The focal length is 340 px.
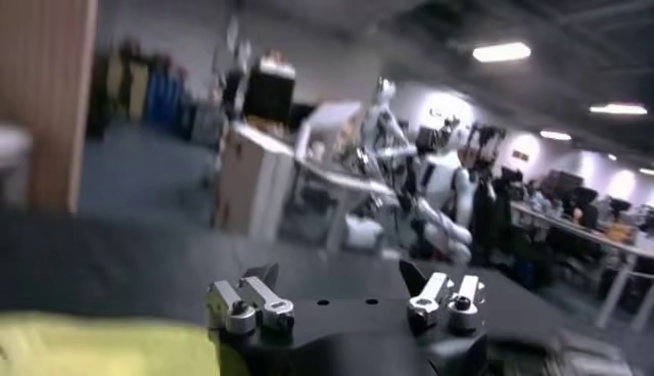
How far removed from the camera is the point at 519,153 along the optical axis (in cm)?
555.3

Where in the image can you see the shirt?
(102, 347)

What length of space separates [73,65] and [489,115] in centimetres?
585.6

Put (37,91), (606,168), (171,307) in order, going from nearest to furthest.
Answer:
(171,307), (37,91), (606,168)

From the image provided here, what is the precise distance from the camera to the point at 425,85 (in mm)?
5658

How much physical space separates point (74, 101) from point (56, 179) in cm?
27.7

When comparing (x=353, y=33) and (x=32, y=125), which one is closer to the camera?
(x=32, y=125)

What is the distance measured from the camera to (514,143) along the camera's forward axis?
18.151 feet

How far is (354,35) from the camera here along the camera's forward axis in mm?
5614

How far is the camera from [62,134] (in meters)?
1.15

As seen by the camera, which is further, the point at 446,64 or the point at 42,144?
the point at 446,64

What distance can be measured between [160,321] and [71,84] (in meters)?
1.09

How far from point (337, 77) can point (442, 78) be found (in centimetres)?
177.2

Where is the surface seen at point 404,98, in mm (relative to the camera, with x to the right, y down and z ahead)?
(1288, -1533, 5675)

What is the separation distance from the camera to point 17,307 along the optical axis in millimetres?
431

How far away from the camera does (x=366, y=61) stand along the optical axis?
5.68 meters

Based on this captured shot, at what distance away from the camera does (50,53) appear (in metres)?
1.10

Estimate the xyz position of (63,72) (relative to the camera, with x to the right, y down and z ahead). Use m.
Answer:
(-0.890, -0.395, 1.121)
